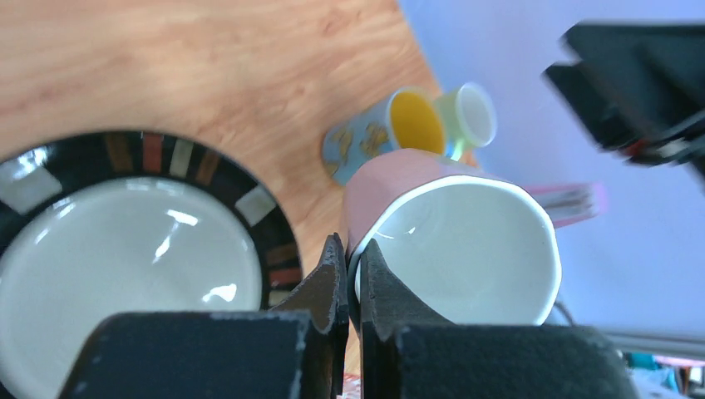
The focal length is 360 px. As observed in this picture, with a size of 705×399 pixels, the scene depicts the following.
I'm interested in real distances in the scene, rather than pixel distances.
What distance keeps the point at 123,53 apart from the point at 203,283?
20.7 centimetres

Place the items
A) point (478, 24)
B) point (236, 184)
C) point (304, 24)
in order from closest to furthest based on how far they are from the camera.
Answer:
point (236, 184)
point (304, 24)
point (478, 24)

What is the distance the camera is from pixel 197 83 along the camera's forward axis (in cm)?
33.7

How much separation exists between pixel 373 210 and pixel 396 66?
45.7 centimetres

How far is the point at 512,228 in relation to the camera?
145 mm

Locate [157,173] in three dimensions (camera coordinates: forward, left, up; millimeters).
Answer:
(253, 143, 21)

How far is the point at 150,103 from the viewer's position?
0.307 m

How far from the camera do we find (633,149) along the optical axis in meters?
0.245

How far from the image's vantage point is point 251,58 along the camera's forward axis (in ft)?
1.239

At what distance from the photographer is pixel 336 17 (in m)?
0.469

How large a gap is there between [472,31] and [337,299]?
614mm

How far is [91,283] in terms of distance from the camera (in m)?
0.225

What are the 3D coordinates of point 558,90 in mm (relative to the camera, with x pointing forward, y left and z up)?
(294, -165, 93)

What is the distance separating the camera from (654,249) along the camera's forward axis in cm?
59.4

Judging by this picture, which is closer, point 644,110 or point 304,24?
point 644,110

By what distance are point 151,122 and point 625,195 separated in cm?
67.1

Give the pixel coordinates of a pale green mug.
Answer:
(467, 116)

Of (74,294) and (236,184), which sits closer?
(74,294)
